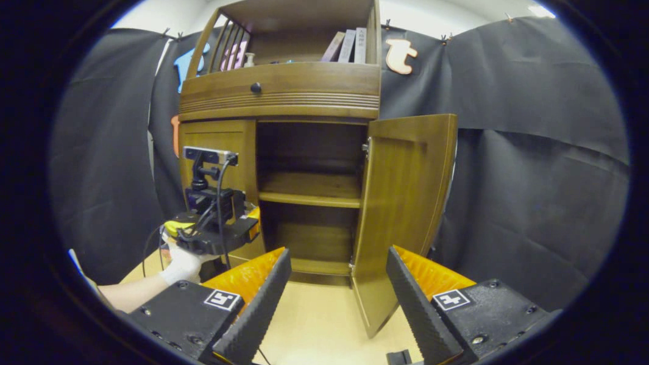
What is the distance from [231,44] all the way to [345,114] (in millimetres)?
694

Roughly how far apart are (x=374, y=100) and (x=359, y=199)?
300 millimetres

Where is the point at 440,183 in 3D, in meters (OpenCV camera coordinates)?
(0.104, 0.002, 0.153)

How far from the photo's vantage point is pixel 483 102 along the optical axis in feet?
2.062

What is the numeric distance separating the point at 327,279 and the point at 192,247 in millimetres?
600

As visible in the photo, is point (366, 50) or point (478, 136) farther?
point (478, 136)

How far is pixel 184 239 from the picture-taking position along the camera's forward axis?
0.621ft

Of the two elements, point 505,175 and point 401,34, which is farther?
point 401,34

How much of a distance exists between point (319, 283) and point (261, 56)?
45.67 inches

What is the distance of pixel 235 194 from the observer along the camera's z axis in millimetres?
464

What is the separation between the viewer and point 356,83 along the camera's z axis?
390 millimetres

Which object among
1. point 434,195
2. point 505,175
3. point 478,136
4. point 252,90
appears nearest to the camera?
point 434,195

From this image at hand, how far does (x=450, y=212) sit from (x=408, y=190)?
1001 mm

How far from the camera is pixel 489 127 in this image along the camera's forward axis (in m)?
0.621

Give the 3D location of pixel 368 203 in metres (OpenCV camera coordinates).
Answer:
(0.103, 0.058, 0.449)

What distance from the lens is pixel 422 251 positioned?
0.177 meters

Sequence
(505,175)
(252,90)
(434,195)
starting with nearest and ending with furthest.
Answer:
(434,195), (252,90), (505,175)

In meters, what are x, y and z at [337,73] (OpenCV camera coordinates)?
(0.027, -0.287, 0.387)

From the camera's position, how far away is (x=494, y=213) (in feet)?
1.940

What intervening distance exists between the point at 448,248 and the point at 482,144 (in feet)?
2.279

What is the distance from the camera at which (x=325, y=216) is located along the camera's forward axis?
93.8 cm

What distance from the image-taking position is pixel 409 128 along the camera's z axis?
22.2cm

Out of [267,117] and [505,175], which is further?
[505,175]
